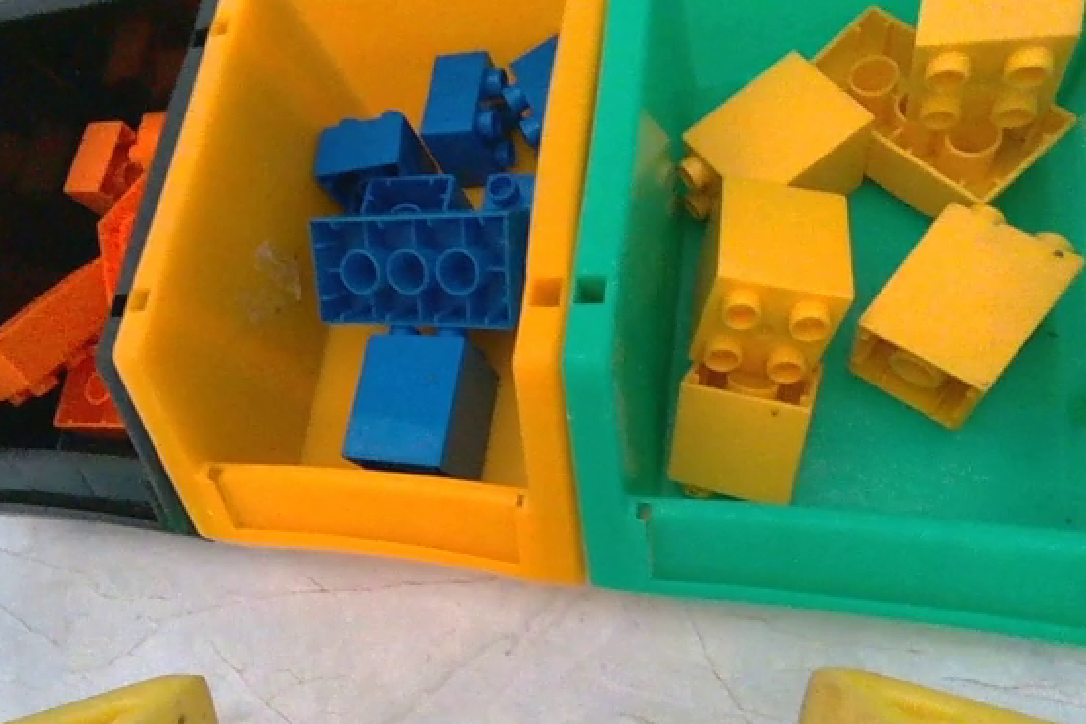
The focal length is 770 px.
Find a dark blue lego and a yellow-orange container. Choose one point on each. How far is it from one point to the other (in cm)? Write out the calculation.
Dark blue lego: pixel (421, 411), depth ≈ 21.5 cm
Yellow-orange container: pixel (239, 382), depth ≈ 23.1 cm
Gap in the image plane ≈ 5.7 cm
Depth gap = 23.1 − 21.5 = 1.6 cm
Total distance = √(gap in the image plane² + depth gap²) = √(5.7² + 1.6²) = 5.9 cm
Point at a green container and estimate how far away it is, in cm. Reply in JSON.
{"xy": [987, 527], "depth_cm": 15.4}
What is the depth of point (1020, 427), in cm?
19.4
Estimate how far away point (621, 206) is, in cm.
16.2
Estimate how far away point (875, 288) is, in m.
0.21
